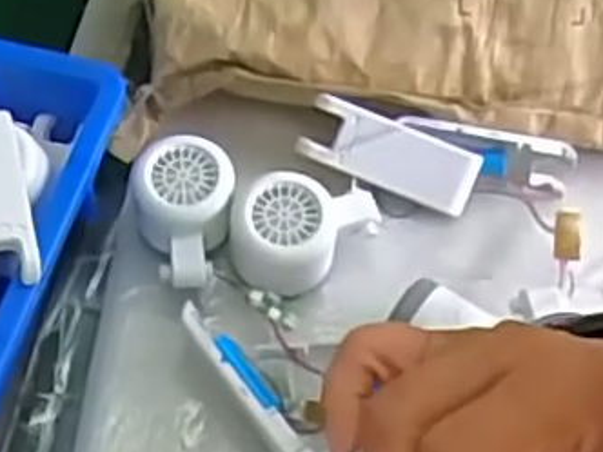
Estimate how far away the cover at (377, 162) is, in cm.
62.2
